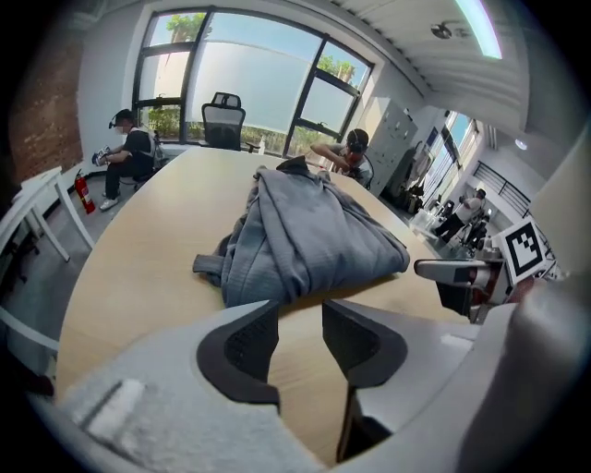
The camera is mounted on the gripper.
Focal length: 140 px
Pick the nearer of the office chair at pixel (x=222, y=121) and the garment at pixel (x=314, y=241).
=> the garment
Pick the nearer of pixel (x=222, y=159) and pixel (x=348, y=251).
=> pixel (x=348, y=251)
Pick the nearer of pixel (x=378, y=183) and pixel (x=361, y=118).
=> pixel (x=361, y=118)
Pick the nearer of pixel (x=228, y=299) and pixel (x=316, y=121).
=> pixel (x=228, y=299)
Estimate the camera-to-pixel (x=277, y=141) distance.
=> 79.4 inches
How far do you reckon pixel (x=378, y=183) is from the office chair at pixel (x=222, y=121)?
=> 96.4 inches
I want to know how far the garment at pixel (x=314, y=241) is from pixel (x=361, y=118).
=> 98.0 inches
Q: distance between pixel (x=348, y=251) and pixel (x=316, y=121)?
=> 98.2 inches
